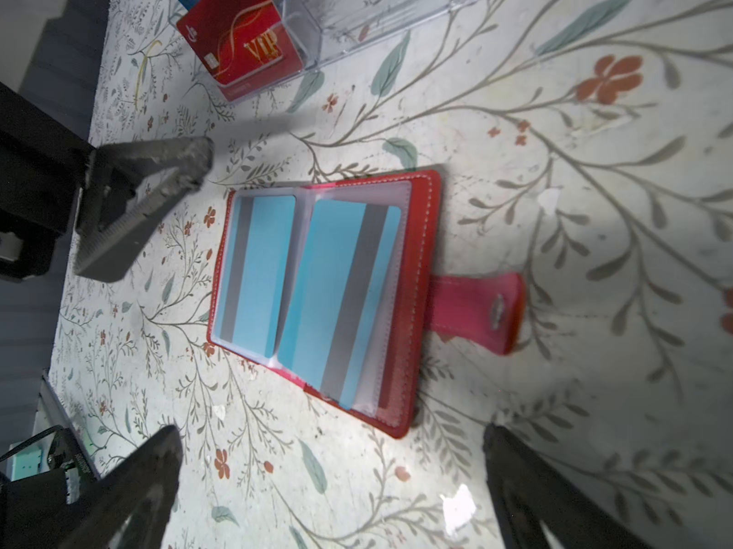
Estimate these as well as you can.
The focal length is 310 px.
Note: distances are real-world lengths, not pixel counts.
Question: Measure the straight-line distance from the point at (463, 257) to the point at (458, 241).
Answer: 0.6 cm

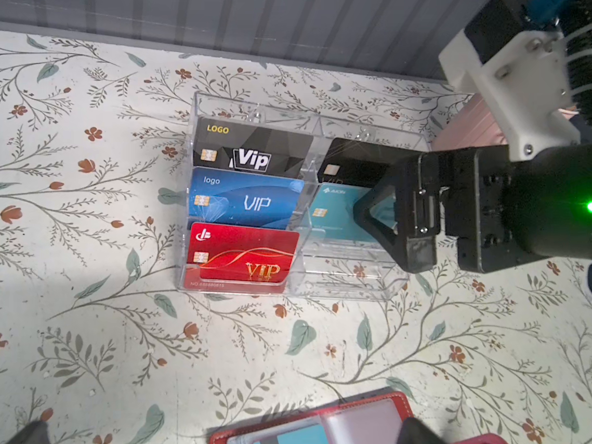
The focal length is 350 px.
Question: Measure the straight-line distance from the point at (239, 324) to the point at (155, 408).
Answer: 8.5 cm

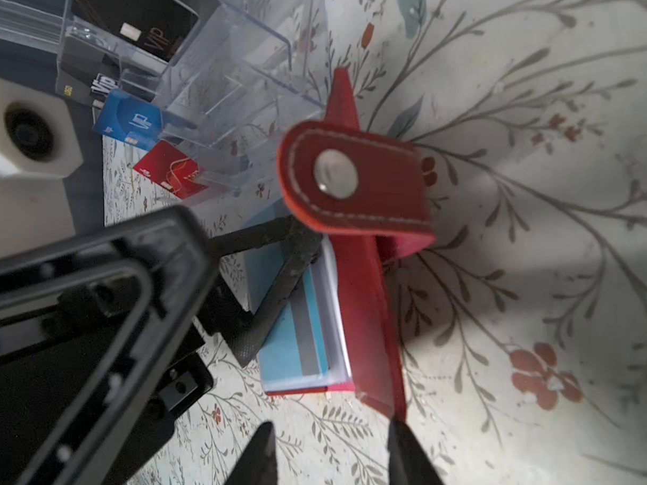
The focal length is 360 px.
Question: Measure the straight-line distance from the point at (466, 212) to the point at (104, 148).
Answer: 72.3 cm

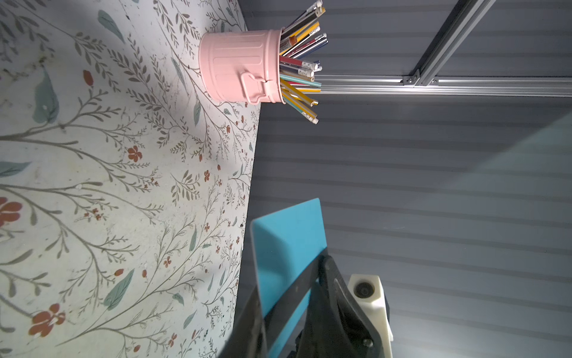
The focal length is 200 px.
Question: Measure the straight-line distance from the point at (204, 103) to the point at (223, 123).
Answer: 6.3 cm

